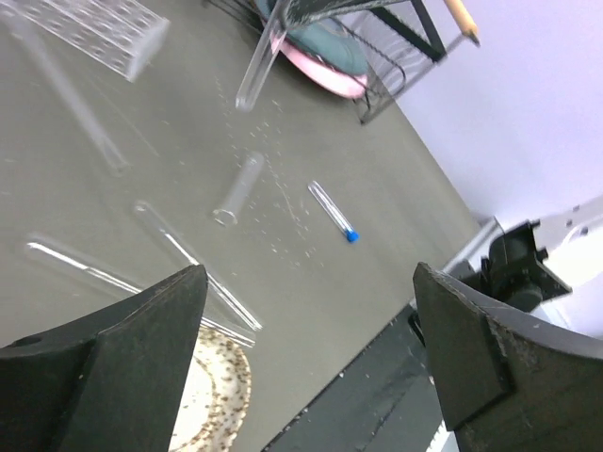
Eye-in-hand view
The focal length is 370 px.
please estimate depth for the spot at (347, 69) 20.9 in.
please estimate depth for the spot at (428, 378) 16.2 in.
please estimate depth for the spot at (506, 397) 3.1 in.
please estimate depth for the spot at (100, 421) 3.0 in.
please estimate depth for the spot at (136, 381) 3.6 in.
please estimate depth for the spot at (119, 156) 12.6 in.
